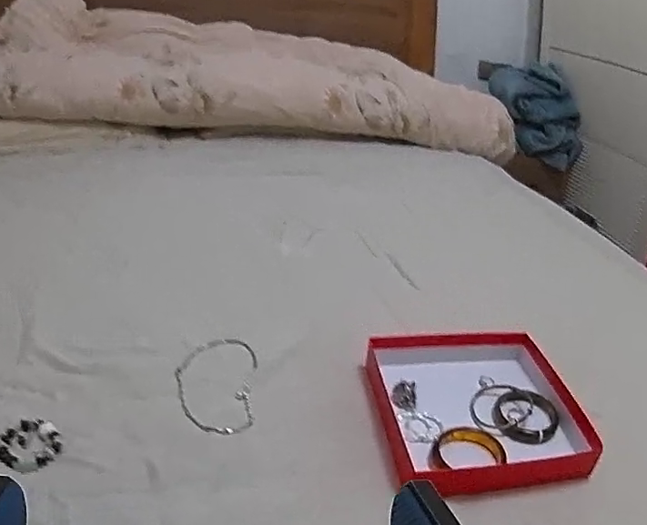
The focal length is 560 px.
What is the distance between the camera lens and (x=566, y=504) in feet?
1.514

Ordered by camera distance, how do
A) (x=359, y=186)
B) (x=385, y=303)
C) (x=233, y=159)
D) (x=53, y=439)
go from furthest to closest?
(x=233, y=159) > (x=359, y=186) > (x=385, y=303) > (x=53, y=439)

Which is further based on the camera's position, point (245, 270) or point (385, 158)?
point (385, 158)

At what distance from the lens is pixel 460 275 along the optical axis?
0.879 m

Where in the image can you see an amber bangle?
(469, 448)

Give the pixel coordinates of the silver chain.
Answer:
(215,387)

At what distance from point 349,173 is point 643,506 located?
100.2 centimetres

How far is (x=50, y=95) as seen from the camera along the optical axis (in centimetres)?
138.5

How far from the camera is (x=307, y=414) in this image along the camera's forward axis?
1.797ft

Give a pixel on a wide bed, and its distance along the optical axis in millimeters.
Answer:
[158, 280], 776 millimeters

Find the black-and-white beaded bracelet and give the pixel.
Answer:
(30,443)

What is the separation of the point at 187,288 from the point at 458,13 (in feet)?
5.837

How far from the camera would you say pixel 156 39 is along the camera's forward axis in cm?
159.1

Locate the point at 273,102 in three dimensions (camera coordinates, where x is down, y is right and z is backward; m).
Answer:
(-0.441, -0.124, -1.500)

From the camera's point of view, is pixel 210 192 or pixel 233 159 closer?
pixel 210 192

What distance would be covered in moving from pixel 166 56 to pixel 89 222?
797 millimetres

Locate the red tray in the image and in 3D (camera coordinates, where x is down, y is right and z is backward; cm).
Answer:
(388, 394), at (12.7, 6.5, -53.7)

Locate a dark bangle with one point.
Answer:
[528, 416]

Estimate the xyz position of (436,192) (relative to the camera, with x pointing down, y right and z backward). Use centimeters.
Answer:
(-16.1, 25.9, -125.7)

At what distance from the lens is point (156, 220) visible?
3.225 feet

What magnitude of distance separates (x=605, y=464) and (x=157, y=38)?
1.615 meters

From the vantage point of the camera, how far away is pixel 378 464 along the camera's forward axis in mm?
494

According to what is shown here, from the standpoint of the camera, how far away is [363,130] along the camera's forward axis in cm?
158.8
